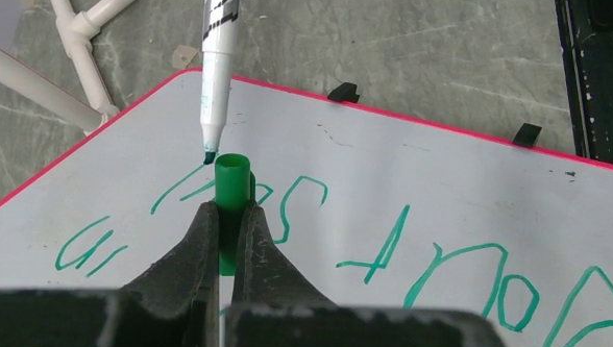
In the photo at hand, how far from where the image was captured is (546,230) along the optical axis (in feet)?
0.944

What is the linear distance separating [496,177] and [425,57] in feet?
0.504

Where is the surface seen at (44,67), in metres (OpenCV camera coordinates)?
(-0.373, -0.152, 0.598)

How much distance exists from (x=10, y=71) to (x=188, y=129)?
15.8 cm

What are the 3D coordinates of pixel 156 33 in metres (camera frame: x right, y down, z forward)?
(-0.190, -0.177, 0.548)

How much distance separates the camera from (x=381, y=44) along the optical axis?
0.447 metres

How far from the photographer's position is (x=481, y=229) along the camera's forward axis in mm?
291

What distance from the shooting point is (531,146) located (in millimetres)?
341

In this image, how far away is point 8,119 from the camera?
23.08 inches

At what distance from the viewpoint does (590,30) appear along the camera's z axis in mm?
389

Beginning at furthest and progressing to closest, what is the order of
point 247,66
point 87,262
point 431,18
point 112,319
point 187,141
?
point 247,66 → point 431,18 → point 187,141 → point 87,262 → point 112,319

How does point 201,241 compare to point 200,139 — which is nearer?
point 201,241

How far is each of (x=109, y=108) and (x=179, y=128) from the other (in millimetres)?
157

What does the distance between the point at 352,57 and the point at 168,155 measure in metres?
0.208

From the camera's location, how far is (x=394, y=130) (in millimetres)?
369

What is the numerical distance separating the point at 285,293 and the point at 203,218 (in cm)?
5.1

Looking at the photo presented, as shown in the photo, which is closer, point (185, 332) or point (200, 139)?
point (185, 332)

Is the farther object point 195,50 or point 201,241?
point 195,50

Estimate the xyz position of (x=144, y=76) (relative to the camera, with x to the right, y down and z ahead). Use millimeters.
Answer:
(-199, -119, 530)

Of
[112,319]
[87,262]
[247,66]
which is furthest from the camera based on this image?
[247,66]

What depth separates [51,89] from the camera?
1.300 feet

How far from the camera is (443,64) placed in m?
0.421

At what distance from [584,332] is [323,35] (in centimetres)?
34.2
